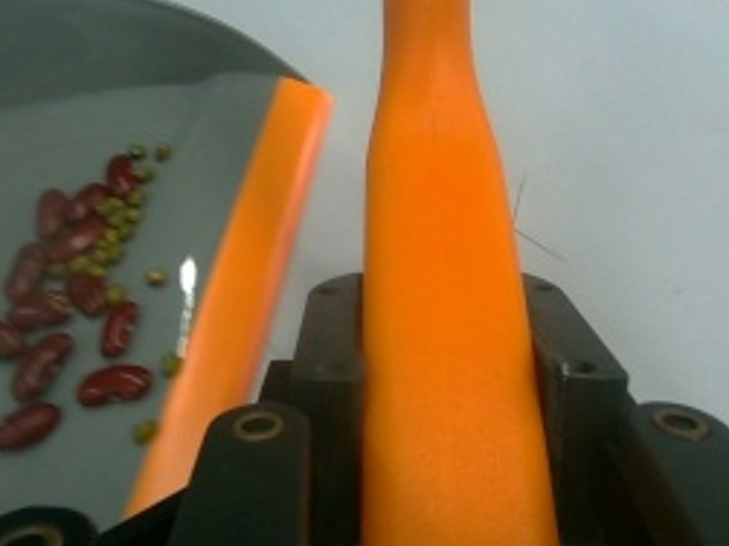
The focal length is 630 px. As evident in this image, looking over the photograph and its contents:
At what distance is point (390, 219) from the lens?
0.318 ft

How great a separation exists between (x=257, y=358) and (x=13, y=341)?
0.205 ft

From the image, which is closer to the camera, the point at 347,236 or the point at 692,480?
the point at 692,480

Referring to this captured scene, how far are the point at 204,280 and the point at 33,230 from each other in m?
0.053

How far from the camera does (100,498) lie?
0.455 feet

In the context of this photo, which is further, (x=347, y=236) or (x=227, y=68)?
(x=227, y=68)

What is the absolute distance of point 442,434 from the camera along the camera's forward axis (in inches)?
3.04

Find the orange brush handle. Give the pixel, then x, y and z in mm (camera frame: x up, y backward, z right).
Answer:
[448, 233], at (6, -95, 13)

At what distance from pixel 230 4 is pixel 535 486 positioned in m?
0.207

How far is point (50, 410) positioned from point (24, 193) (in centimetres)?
7.0

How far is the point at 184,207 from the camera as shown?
18.1cm

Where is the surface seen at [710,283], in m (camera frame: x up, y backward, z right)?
(-0.003, -0.166, 0.092)

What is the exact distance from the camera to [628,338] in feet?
0.517

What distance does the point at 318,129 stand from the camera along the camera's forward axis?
0.194m

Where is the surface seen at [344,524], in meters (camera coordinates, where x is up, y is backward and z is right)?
(-0.032, -0.079, -0.003)

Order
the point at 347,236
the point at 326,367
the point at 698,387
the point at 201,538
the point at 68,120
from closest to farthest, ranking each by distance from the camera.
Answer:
the point at 201,538 → the point at 326,367 → the point at 698,387 → the point at 347,236 → the point at 68,120

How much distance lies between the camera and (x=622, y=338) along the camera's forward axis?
0.158 metres

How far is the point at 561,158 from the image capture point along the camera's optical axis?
189 millimetres
